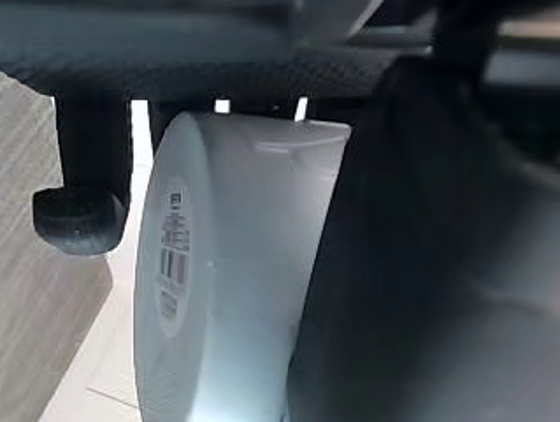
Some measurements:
1. Where in the image can you see the small label? Return JSON.
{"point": [176, 248]}
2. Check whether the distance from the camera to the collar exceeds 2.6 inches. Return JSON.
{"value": null}
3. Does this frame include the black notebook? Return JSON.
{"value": false}
